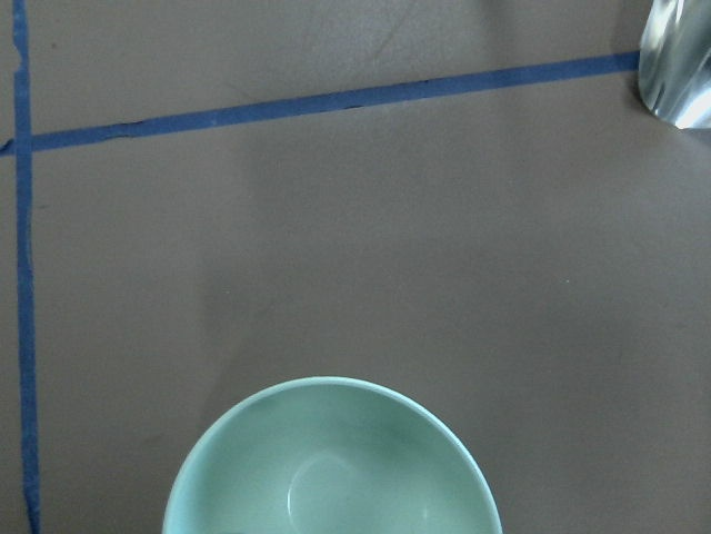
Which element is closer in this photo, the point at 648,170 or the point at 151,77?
the point at 648,170

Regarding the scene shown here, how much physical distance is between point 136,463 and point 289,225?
0.493 ft

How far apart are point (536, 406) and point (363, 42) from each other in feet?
0.70

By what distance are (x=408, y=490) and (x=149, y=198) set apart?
207 mm

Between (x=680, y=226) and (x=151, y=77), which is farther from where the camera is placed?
(x=151, y=77)

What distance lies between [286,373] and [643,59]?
0.793 feet

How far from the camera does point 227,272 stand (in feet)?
0.91

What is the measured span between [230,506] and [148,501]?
5.8 cm

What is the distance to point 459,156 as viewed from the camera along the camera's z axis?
10.75 inches

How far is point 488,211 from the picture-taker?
26.9cm

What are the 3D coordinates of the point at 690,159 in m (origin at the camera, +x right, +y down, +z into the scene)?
(0.171, -0.054, 0.262)

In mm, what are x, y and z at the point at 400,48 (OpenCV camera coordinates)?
(24, -119, 282)

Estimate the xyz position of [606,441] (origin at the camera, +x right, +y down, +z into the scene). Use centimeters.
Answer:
(12.3, 8.7, 25.3)

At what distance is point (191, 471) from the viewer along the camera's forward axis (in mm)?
223

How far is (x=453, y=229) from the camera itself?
27.0 centimetres

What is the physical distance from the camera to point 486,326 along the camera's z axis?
26.3 centimetres

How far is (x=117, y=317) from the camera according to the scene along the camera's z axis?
0.28 metres

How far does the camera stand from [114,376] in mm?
278

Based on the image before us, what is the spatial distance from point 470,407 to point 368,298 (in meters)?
0.08

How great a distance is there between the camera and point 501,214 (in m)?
0.27

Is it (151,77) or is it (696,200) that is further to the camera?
(151,77)
